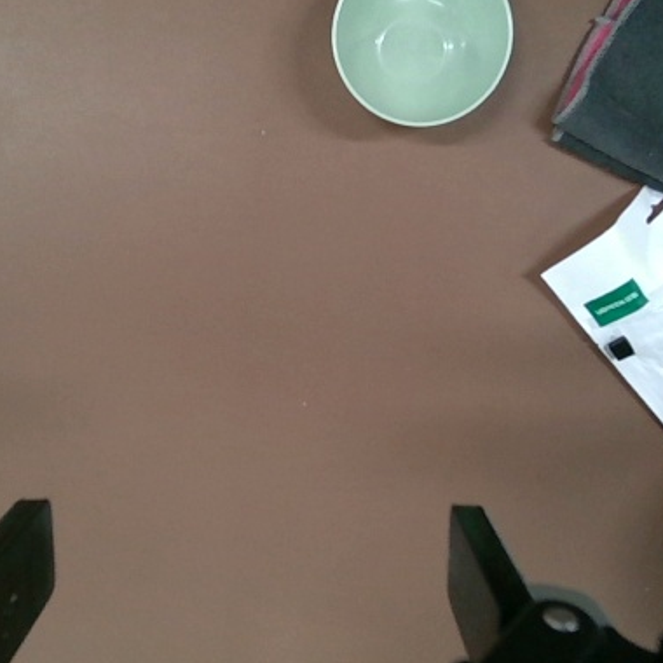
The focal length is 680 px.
The TCP reaches the green bowl seen at (423, 27) after a tool-frame translation of 10cm right, 20cm up and 35cm forward.
